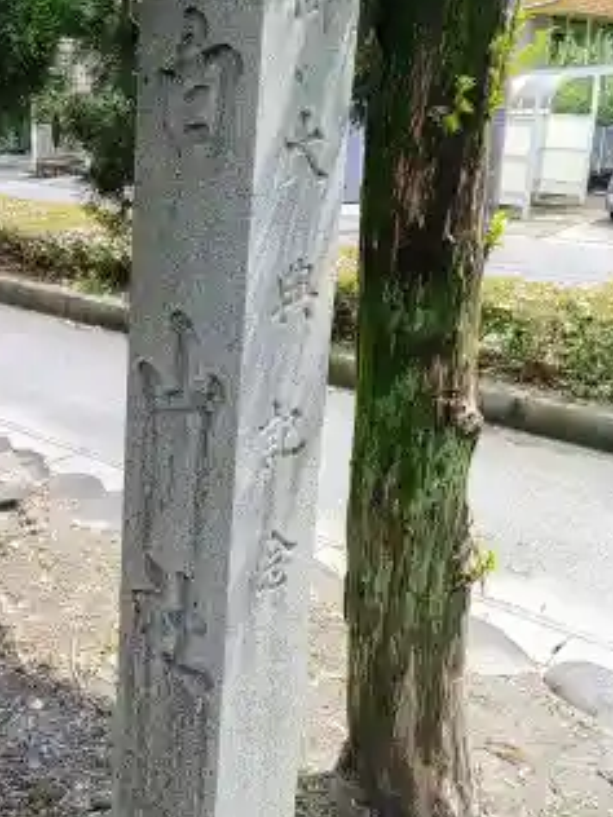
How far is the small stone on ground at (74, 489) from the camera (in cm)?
475.0
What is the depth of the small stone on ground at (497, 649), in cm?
346.3
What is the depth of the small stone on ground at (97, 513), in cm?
447.7
